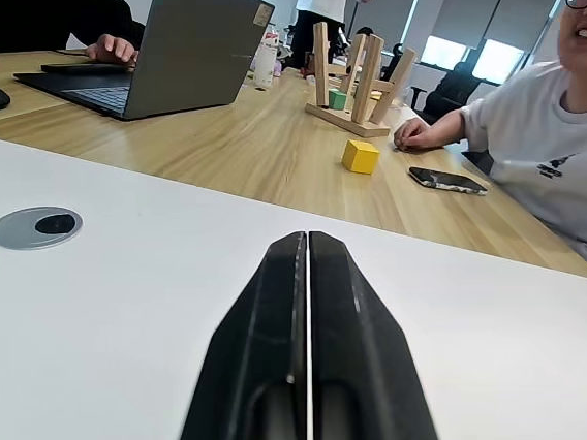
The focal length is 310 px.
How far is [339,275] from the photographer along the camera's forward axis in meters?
0.070

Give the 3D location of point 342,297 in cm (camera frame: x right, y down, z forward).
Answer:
(1.0, 1.6, 6.4)

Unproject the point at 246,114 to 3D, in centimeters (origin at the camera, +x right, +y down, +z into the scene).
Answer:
(-10.0, -22.4, 67.9)

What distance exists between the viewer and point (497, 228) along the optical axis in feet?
1.466

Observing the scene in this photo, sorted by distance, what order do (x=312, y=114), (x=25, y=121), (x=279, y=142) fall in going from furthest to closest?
1. (x=312, y=114)
2. (x=279, y=142)
3. (x=25, y=121)

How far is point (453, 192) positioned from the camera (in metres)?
0.552

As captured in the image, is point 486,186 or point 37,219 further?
point 486,186

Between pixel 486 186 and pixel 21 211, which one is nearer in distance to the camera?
pixel 21 211

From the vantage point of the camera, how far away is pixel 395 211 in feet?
1.353

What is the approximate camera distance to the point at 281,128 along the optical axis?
2.124ft

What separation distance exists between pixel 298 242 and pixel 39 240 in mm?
239

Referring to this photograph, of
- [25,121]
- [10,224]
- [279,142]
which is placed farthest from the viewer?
[279,142]

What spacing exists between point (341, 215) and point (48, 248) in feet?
0.901

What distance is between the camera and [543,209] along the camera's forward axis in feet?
1.934

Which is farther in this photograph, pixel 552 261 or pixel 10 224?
pixel 552 261

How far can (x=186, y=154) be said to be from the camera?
414 millimetres

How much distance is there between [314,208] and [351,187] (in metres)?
0.105

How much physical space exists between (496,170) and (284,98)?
573mm

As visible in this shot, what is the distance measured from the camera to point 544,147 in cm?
60.8

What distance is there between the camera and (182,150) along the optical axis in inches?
16.55

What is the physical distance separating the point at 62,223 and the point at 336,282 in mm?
268

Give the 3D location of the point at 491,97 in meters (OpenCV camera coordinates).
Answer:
(0.458, -0.282, 0.739)

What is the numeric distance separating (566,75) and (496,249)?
46.4 centimetres
